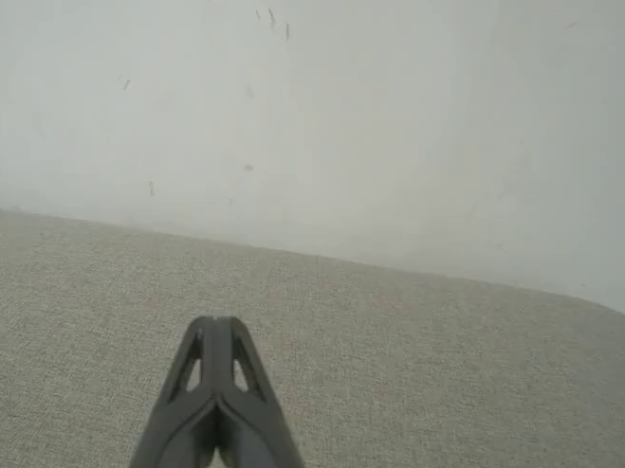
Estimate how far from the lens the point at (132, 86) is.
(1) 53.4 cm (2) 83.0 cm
(1)
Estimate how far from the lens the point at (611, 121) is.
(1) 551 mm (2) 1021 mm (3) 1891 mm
(1)
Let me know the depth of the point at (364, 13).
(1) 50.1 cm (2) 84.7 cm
(1)
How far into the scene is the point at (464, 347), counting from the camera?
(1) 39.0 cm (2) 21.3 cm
(1)
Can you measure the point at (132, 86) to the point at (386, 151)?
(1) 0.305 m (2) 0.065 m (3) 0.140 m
(1)
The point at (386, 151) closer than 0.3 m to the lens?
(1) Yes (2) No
(2)
